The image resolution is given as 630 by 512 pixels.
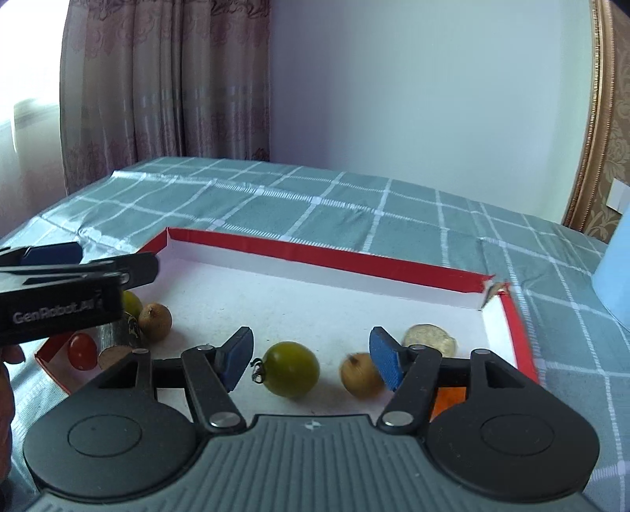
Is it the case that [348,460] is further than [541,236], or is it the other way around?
[541,236]

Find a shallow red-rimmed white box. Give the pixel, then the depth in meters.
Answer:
(326,261), 0.247 meters

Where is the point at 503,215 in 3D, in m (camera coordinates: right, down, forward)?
(0.336, -0.082, 0.431)

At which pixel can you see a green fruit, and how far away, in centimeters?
(290, 368), 13.1 centimeters

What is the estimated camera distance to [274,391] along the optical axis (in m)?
0.14

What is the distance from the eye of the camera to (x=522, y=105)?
0.64 m

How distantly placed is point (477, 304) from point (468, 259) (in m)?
0.10

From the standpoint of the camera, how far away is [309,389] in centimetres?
13.7

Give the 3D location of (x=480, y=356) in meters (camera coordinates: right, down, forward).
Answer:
(0.055, 0.030, 0.080)

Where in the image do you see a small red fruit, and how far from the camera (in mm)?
(82, 350), 153 mm

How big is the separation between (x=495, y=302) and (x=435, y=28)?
946 mm

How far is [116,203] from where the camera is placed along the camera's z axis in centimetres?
40.1

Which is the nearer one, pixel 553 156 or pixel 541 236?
pixel 541 236

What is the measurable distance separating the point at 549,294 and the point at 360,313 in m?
0.24

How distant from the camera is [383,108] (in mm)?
917

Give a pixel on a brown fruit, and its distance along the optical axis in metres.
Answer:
(357, 373), 0.160 metres

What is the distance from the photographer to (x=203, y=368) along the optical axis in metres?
0.08

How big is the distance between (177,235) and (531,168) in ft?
3.21

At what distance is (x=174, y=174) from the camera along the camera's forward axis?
1.676ft

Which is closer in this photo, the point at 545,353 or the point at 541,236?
the point at 545,353

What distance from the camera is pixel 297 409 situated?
6.30 inches
